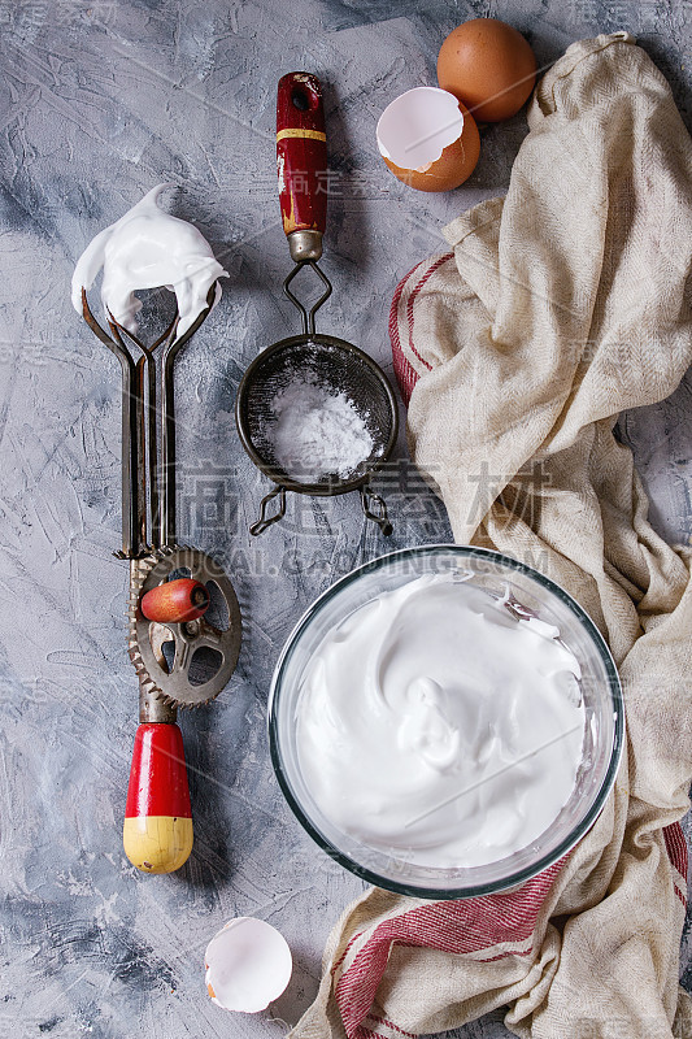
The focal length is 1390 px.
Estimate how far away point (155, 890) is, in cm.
69.1
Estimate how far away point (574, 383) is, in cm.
67.0
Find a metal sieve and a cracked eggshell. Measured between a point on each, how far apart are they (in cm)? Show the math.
Metal sieve: at (309, 346), depth ~ 69.1 cm
Cracked eggshell: at (429, 139), depth ~ 69.3 cm
Gap across the image ~ 11.9 cm
Depth gap = 69.3 - 69.1 = 0.2 cm
Total distance = sqrt(gap across the image**2 + depth gap**2) = sqrt(11.9**2 + 0.2**2) = 11.9 cm
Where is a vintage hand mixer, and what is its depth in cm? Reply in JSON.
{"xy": [165, 599], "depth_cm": 64.3}
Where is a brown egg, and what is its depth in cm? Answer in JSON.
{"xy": [487, 68], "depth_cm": 67.8}
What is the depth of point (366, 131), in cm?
71.4
